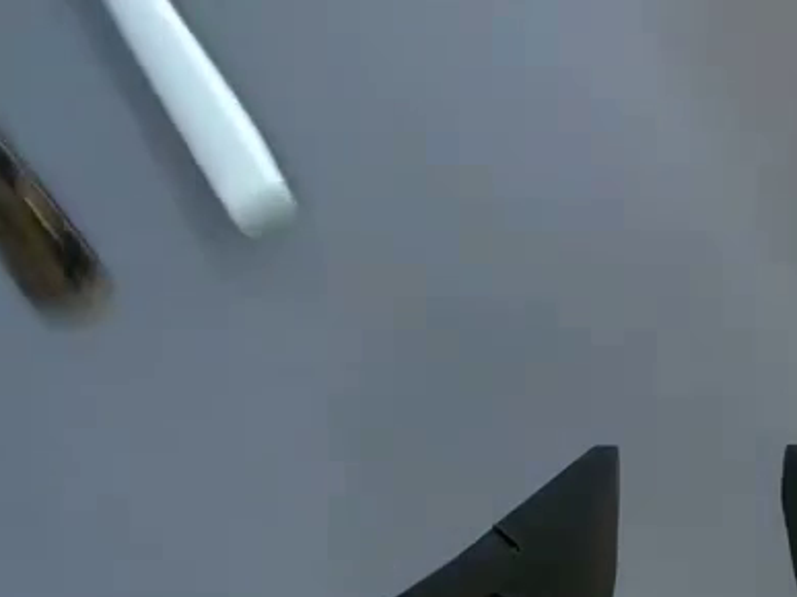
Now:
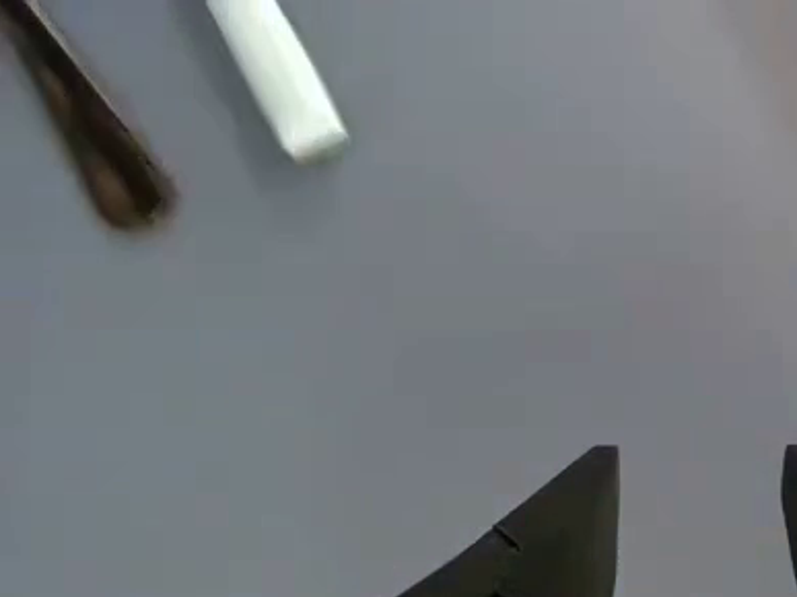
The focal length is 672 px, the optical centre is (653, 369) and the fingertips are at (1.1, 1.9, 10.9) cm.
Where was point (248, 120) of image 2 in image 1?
[189, 180]
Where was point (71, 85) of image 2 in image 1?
[14, 184]
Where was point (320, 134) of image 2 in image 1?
[265, 200]
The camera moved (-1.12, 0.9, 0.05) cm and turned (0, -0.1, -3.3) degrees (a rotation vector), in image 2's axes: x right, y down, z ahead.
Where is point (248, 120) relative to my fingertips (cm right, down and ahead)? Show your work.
In image 1: (189, 180)
Lens distortion: small
Without the rotation = (189, 180) rotated by (0, 0.1, 3.3) degrees = (202, 154)
Shift in x = 202 - 248 = -46 px
Pixels from centre = 202 - 653 = -451 px
Depth = (focal length × move right - pixels from centre × move ahead) / shift = (672 × (-1.12) - (-451) × 0.05) / (-46) = (-752.64 - (-22.55)) / (-46) = -730.09 / (-46) = 15.9 cm
Right of the camera ≈ -9.7 cm
Down from the camera ≈ -6.0 cm
Offset = (right, down, depth) - fingertips = (-9.7, -6.0, 15.9) - (1.1, 1.9, 10.9) = (-10.8, -7.9, 5.0) cm
Between the fingers? no
